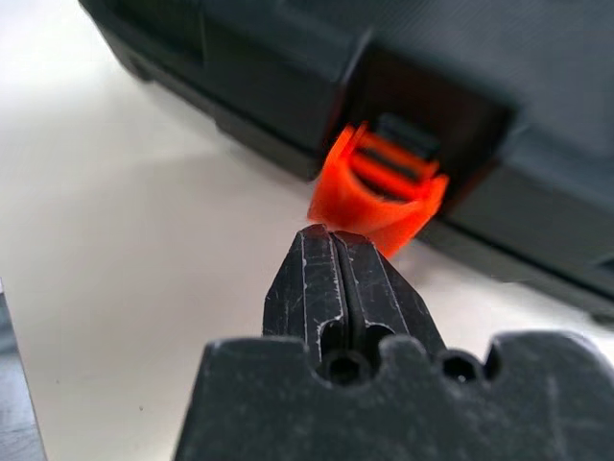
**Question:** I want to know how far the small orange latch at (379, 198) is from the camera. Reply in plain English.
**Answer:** Around 94 mm.

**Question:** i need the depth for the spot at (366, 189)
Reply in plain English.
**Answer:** Close to 95 mm.

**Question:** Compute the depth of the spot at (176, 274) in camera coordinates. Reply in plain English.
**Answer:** Estimated at 121 mm.

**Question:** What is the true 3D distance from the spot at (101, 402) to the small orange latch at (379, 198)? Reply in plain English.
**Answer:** About 97 mm.

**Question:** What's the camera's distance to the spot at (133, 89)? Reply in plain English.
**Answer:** About 145 mm.

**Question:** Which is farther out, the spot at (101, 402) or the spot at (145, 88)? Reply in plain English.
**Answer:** The spot at (145, 88) is farther.

